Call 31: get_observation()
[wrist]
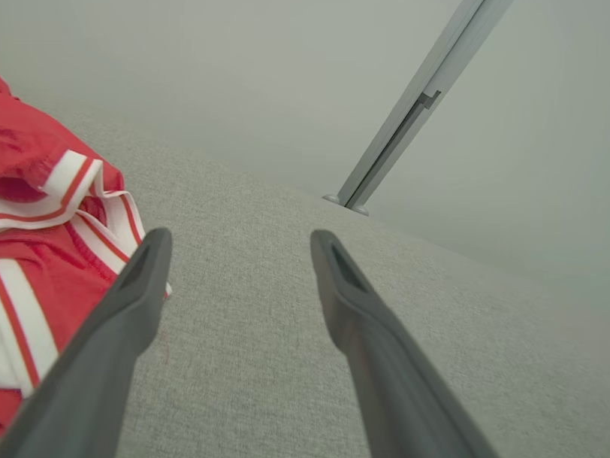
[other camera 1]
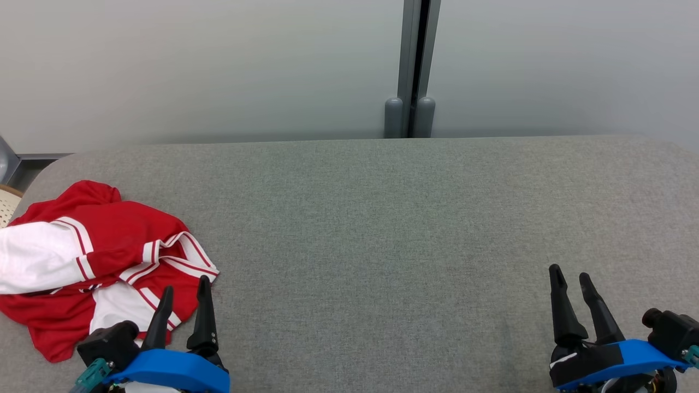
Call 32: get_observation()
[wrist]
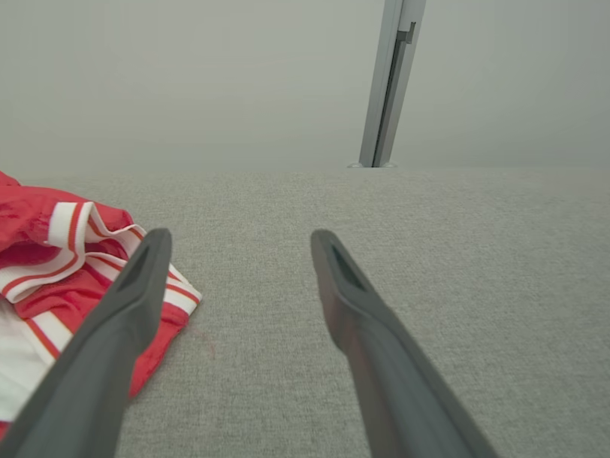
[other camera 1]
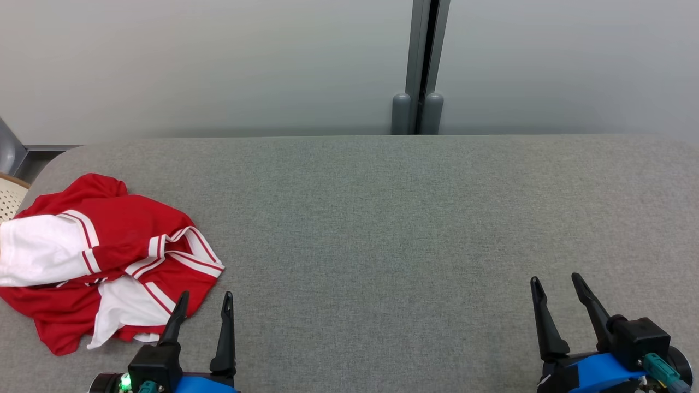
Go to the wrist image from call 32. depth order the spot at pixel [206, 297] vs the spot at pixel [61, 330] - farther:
The spot at pixel [206, 297]
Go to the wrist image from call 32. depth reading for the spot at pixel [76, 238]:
7 in
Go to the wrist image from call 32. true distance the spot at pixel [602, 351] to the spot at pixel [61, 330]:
12 in
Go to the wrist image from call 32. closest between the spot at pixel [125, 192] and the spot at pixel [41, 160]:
The spot at pixel [125, 192]
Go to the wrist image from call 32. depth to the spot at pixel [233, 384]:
8 in
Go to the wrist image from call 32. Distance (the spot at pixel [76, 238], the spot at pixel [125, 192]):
8 in
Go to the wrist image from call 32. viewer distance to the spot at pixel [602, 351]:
9 in
